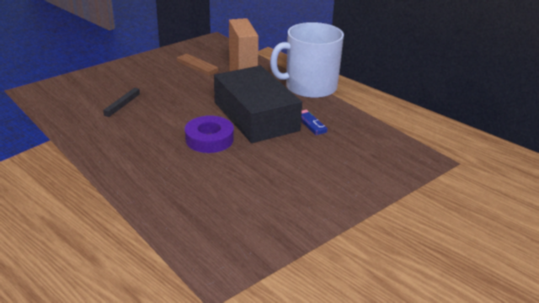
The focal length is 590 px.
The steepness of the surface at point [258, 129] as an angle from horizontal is 90°.
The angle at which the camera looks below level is 34°.
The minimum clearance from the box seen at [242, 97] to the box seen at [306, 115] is 0.013 metres.
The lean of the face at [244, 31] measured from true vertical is 90°.
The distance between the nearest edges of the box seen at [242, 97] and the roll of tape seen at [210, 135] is 0.014 metres.
